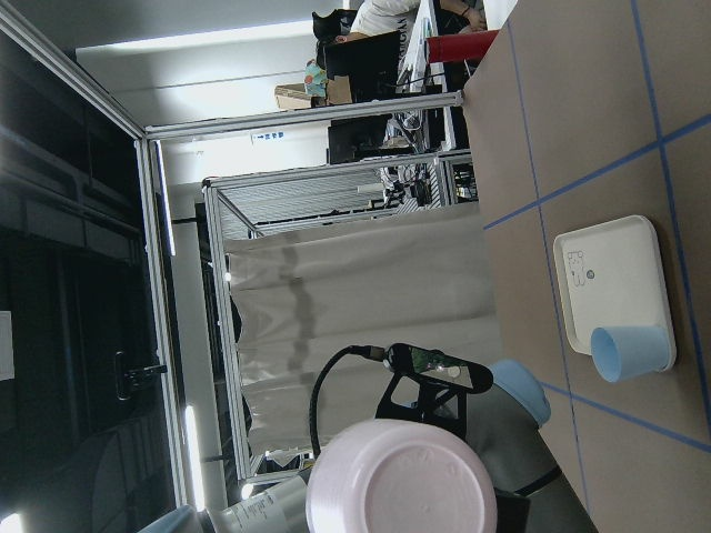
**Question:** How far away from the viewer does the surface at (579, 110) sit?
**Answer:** 85.3cm from the camera.

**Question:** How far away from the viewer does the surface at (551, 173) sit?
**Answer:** 98.8cm from the camera.

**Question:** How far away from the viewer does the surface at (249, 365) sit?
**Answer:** 200.0cm from the camera.

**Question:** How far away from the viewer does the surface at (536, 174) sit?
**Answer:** 105.8cm from the camera.

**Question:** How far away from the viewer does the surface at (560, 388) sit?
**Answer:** 107.8cm from the camera.

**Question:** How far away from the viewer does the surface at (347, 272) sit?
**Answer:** 203.1cm from the camera.

